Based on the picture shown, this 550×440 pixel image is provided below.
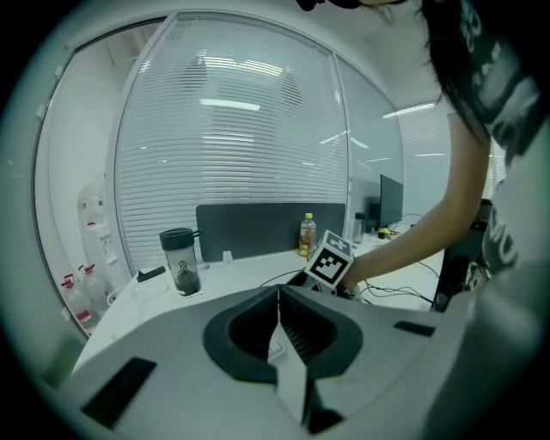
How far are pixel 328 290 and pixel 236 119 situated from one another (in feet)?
2.260

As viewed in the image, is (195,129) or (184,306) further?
(195,129)

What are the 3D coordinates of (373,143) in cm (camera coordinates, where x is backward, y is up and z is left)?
(-88.1, 66.9, -84.7)

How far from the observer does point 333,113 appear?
0.671m

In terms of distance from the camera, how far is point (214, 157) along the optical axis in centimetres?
46.8

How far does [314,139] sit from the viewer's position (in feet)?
2.100

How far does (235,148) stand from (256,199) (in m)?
0.242

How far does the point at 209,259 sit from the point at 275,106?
784 mm

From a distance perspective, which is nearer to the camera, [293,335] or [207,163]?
[293,335]

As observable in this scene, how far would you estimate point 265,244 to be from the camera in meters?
0.591

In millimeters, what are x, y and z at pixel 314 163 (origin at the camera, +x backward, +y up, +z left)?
(-665, 312, -211)

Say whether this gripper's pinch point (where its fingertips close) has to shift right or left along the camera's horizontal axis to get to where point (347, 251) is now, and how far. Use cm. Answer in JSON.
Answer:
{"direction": "right", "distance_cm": 12.1}

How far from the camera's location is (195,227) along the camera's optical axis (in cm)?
47.7

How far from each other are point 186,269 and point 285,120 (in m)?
0.753

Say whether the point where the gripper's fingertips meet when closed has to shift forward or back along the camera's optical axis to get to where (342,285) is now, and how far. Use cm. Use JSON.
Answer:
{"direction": "forward", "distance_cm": 12.0}

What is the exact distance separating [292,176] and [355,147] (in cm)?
60.3

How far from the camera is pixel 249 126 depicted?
50.1 cm

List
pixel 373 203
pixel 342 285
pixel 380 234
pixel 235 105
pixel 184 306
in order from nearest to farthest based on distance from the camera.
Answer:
1. pixel 342 285
2. pixel 184 306
3. pixel 235 105
4. pixel 380 234
5. pixel 373 203

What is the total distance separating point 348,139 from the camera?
2.411 ft

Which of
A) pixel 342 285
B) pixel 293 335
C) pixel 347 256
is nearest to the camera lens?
pixel 293 335

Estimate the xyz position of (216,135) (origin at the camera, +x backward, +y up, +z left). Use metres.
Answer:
(-0.453, 0.353, 0.252)

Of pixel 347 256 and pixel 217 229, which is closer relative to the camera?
pixel 347 256

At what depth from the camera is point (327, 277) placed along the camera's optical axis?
20.8 cm

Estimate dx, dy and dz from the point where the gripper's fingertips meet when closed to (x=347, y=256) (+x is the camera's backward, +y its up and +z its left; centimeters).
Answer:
(-8.8, -0.8, -11.1)

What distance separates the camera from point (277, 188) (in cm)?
59.9

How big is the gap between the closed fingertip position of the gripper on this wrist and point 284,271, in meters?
0.410

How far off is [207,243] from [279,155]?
0.507m
